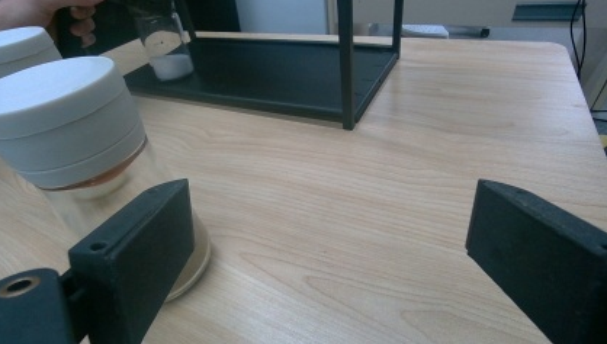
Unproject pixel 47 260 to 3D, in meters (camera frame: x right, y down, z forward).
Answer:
(-0.188, 0.065, 0.228)

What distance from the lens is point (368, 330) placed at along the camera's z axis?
0.17 meters

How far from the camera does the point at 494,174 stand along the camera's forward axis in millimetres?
244

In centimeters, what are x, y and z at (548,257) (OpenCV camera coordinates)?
(5.3, 1.9, 6.8)

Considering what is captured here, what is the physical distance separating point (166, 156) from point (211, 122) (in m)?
0.07

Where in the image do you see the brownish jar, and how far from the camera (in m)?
(70, 128), 0.113 m

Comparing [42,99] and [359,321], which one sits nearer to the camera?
[42,99]

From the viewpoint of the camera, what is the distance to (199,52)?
1.804ft

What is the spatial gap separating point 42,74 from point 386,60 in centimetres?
37.6

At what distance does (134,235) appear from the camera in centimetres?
6.4

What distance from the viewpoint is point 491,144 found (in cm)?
27.4

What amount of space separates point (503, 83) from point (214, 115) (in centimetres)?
33.6

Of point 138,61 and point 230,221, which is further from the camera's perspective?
point 138,61

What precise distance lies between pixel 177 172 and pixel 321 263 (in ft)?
0.56

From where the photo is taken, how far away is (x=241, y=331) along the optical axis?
0.565ft

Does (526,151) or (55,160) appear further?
(526,151)

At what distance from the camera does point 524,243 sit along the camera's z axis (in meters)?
0.07

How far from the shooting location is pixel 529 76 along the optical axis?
0.36 m
